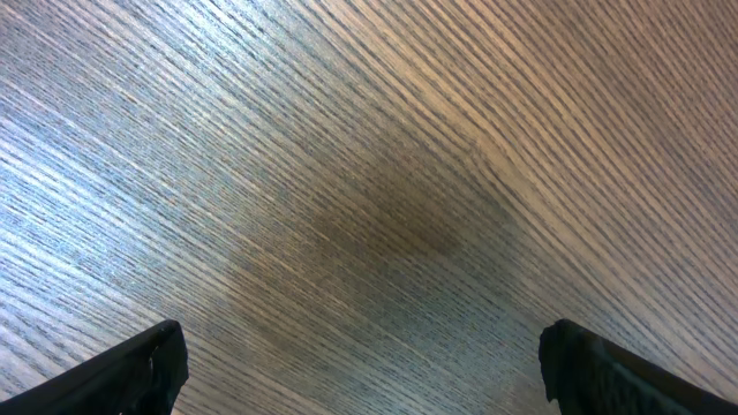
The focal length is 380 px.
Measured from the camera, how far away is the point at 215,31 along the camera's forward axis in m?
0.101

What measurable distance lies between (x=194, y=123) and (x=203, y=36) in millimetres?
24

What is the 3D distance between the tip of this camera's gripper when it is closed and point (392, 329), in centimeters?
3.1

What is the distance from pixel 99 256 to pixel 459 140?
11.3 cm

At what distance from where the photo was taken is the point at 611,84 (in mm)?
117

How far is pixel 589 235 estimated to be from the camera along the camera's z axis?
4.96 inches

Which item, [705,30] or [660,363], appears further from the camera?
[660,363]

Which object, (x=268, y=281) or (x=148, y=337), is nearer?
(x=148, y=337)

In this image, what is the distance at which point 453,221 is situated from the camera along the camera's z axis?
0.391 feet

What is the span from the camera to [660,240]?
0.426ft

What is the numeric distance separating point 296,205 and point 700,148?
135 millimetres

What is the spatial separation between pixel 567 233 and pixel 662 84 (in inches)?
2.20

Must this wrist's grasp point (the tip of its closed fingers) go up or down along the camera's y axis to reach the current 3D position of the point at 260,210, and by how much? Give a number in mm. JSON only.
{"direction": "up", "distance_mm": 33}

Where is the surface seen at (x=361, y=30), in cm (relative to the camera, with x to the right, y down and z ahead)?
(-0.3, -5.0, 10.5)

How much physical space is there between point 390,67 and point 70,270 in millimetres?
111

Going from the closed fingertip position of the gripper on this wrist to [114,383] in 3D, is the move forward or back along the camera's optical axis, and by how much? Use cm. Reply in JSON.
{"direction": "back", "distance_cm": 2.6}

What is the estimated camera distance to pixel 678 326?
0.451 ft

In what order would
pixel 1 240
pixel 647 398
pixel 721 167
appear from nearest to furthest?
pixel 647 398 → pixel 1 240 → pixel 721 167

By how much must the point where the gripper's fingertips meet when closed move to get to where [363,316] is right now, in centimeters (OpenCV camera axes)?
(-0.1, 0.1, 2.7)

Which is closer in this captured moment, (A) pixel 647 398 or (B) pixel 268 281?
(A) pixel 647 398

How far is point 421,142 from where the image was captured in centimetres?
11.3

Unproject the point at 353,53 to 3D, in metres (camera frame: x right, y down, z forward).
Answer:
(-0.005, -0.044, 0.106)

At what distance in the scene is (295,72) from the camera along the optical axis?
10.5 cm

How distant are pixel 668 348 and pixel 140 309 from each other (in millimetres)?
185

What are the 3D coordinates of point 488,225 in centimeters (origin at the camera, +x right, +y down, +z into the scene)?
(3.8, 0.5, 12.1)

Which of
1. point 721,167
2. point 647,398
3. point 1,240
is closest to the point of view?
point 647,398

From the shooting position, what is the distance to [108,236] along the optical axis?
0.355ft
